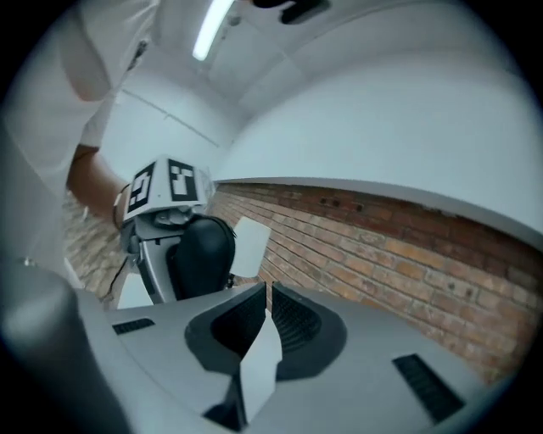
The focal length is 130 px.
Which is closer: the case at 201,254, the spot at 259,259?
case at 201,254
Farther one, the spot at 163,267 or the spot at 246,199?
spot at 246,199
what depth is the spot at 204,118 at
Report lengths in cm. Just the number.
200.2
